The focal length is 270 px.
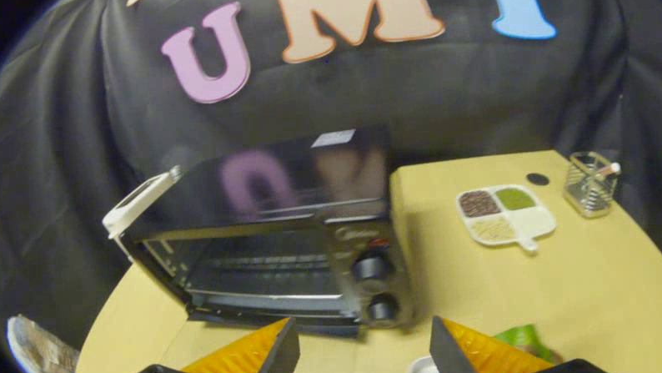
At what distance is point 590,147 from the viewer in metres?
0.512

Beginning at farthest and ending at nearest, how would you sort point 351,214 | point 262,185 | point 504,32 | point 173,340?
point 504,32 → point 173,340 → point 262,185 → point 351,214

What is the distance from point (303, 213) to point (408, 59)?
1.661ft

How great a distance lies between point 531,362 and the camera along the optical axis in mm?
62

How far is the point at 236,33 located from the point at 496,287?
31.08 inches

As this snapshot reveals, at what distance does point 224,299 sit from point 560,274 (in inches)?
18.72

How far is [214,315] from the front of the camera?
12.94 inches

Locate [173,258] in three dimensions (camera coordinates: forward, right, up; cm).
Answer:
(33.6, -23.1, -10.9)

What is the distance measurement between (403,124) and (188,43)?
0.640 m

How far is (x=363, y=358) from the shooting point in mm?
252

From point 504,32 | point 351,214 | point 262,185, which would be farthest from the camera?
point 504,32

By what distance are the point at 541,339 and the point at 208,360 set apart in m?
0.332

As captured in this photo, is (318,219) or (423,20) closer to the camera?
(318,219)

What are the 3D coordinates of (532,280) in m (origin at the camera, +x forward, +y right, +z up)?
(0.264, 0.259, -0.135)

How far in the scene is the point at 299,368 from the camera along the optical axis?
257 mm

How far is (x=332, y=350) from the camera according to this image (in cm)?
26.9

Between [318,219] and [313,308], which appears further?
[313,308]

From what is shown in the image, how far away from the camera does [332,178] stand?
251 millimetres

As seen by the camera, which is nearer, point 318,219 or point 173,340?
point 318,219

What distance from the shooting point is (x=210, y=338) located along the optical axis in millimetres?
322

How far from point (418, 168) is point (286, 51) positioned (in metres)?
0.443

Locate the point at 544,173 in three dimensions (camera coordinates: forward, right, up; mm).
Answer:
(461, 456, 49)

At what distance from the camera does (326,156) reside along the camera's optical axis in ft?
1.002
